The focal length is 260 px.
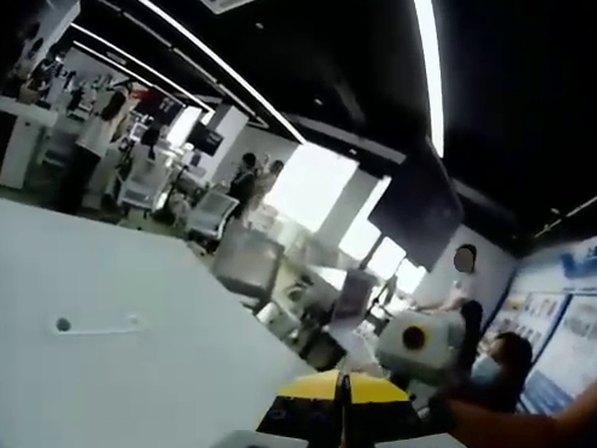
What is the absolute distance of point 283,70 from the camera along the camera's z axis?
135.15 inches

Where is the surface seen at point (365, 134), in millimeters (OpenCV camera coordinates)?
(1080, -1555, 4074)

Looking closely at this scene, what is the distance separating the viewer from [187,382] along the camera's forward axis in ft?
1.46

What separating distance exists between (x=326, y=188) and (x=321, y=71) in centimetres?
265.6

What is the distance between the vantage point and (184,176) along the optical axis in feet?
11.06

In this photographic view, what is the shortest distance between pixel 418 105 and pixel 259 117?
4.39 meters

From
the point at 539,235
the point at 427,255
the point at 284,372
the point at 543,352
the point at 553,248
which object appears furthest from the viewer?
the point at 539,235

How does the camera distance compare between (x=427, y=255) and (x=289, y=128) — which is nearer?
(x=427, y=255)

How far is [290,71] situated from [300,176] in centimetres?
258.9

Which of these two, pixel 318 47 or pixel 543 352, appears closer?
pixel 543 352

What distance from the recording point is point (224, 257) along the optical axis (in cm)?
144.2

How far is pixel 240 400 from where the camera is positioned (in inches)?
18.67

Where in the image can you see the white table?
(90,396)

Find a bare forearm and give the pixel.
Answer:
(524,434)

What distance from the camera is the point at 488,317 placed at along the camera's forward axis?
3.15 m

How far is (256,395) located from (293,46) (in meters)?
3.50

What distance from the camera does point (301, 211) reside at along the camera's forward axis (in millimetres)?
5397

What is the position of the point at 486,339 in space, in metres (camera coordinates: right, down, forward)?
(2.672, 1.624, 2.655)

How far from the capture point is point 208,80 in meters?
4.85
